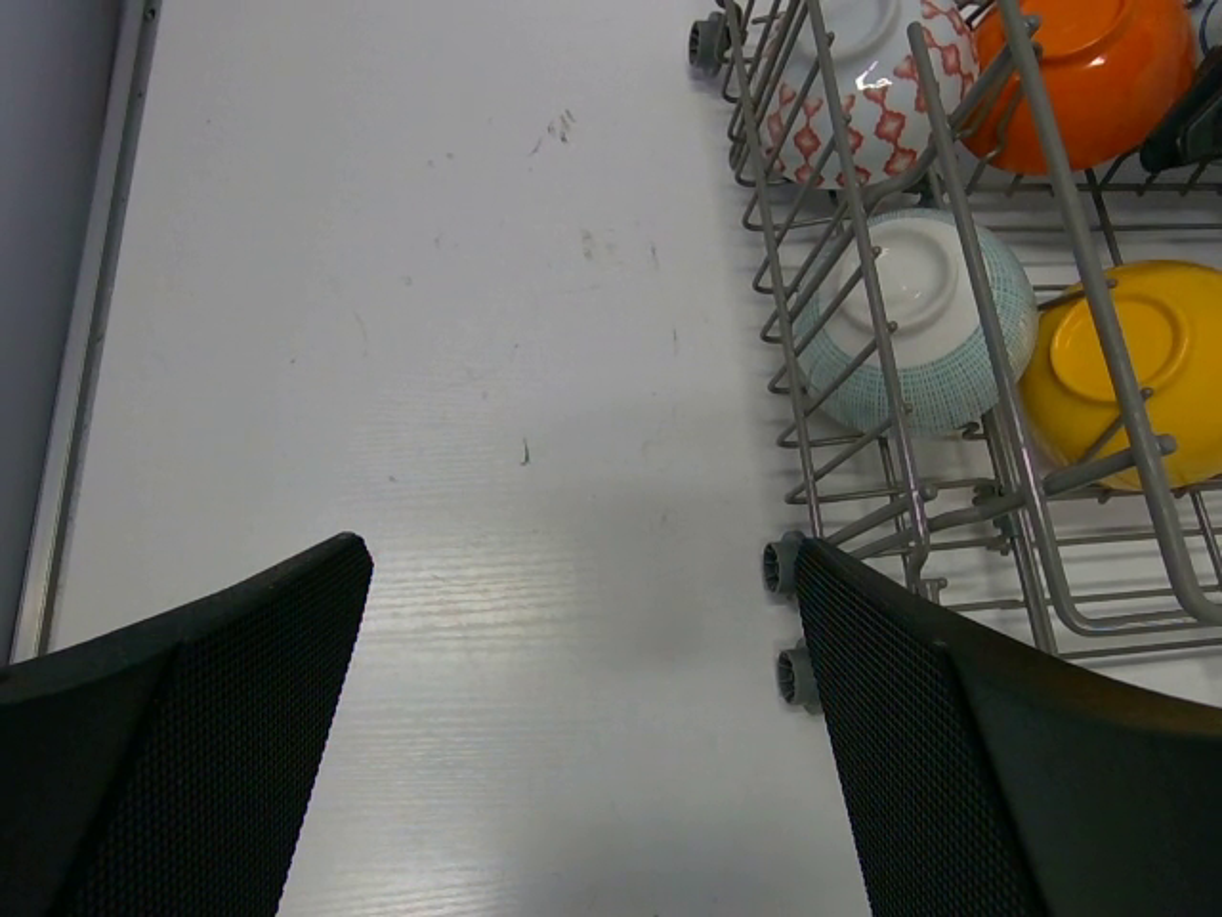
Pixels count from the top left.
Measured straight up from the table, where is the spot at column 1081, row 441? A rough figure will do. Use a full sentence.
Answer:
The spot at column 1081, row 441 is 72 mm above the table.
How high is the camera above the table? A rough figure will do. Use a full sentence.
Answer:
The camera is 378 mm above the table.
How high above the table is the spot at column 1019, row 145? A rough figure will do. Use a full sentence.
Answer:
Measured up from the table, the spot at column 1019, row 145 is at 69 mm.
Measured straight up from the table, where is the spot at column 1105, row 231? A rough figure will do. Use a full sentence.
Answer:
Relative to the table, the height of the spot at column 1105, row 231 is 29 mm.
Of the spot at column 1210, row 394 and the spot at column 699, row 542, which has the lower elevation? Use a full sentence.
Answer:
Of the spot at column 1210, row 394 and the spot at column 699, row 542, the spot at column 699, row 542 is lower.
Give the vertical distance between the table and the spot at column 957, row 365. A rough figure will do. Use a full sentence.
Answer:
Relative to the table, the height of the spot at column 957, row 365 is 102 mm.
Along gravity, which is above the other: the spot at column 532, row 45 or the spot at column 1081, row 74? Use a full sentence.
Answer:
The one that's higher is the spot at column 1081, row 74.
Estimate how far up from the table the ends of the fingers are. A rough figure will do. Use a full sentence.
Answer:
The tool tip's height over the table is 230 mm.
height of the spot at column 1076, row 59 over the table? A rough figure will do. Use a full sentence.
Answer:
Relative to the table, the height of the spot at column 1076, row 59 is 113 mm.
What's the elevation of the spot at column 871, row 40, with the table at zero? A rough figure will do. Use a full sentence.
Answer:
Measured up from the table, the spot at column 871, row 40 is at 120 mm.
